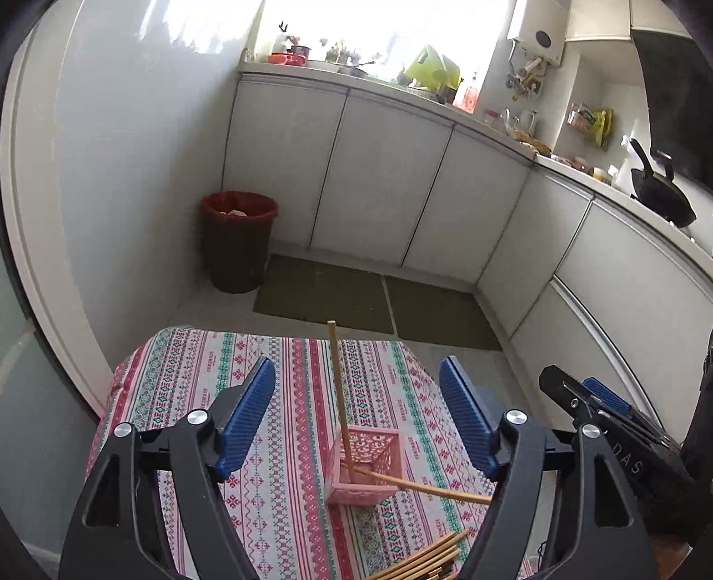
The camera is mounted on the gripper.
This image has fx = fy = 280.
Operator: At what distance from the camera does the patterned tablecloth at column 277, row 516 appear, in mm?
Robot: Approximately 252mm.
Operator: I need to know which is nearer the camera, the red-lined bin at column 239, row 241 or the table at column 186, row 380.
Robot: I'd say the table.
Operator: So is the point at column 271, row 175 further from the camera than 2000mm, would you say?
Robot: no
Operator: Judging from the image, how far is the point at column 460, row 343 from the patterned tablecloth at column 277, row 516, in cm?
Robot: 96.4cm
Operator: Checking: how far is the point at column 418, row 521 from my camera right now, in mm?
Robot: 282mm from the camera.
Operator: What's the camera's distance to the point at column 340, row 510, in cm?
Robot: 28.0cm, roughly.
